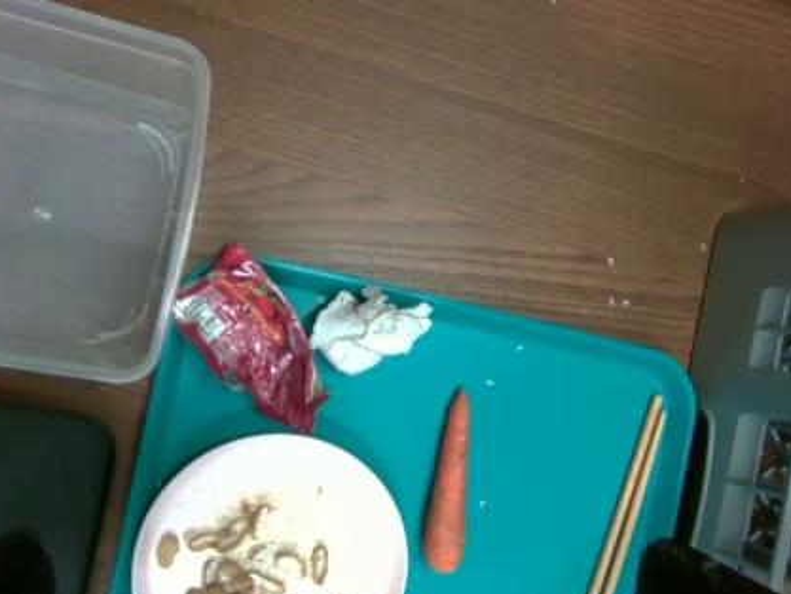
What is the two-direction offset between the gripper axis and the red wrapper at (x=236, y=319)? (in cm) left: 7.2, down: 9.3
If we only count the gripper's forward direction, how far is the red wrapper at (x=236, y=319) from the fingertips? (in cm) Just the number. 30.1
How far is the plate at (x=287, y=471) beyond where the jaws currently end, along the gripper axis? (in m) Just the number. 0.274
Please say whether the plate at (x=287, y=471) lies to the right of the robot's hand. no
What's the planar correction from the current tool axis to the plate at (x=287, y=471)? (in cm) left: 4.0, down: 19.6
